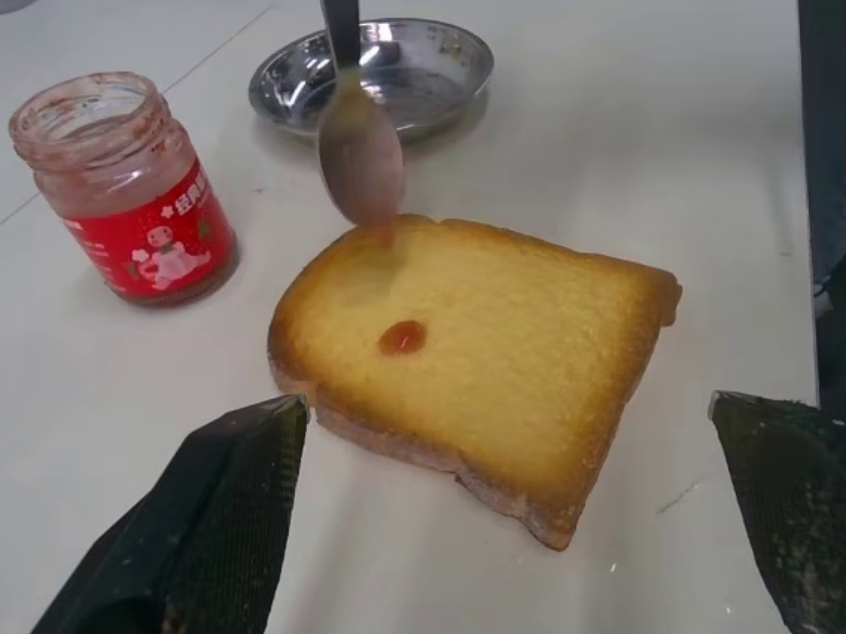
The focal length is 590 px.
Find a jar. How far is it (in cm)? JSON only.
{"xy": [109, 155], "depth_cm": 20.2}
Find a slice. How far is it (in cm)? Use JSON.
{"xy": [472, 350], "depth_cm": 20.5}
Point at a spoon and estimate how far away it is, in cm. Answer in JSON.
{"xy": [358, 140], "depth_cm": 18.3}
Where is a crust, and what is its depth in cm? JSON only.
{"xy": [548, 520], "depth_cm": 17.0}
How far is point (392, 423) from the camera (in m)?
0.189
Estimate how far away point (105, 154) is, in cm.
20.2
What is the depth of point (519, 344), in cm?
20.5
